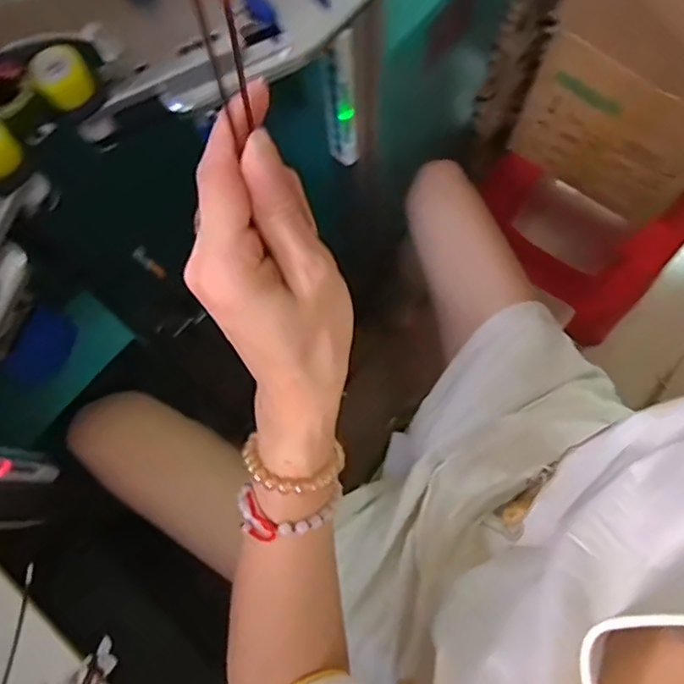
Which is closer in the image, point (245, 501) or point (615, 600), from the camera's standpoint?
point (615, 600)

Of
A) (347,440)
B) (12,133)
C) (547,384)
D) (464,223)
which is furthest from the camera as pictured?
(347,440)

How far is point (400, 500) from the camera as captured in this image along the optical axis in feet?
1.836

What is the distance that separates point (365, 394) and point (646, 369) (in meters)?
0.678

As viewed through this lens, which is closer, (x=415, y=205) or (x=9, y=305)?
(x=9, y=305)

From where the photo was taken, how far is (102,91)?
0.429m

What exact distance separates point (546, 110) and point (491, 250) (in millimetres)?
181

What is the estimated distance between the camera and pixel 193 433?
1.958 ft

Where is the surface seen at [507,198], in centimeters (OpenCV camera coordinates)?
(30.3, -26.3, 103.2)

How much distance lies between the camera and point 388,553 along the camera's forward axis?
541 mm

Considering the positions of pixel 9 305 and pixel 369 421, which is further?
pixel 369 421

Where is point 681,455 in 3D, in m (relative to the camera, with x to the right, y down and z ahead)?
(0.184, 0.062, 0.305)

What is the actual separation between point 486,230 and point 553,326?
0.462 ft

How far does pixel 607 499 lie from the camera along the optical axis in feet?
1.061

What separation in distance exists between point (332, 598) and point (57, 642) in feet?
0.827

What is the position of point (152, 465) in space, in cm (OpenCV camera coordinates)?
(-18.7, 12.2, 55.8)

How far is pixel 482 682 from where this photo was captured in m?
0.287

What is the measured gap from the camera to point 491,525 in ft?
1.457

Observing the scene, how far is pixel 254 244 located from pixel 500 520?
31.4 cm

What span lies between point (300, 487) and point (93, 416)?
0.357 meters

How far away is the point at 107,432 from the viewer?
0.547m

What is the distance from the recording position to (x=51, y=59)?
15.63 inches

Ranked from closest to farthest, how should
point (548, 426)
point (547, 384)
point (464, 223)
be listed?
point (548, 426) < point (547, 384) < point (464, 223)
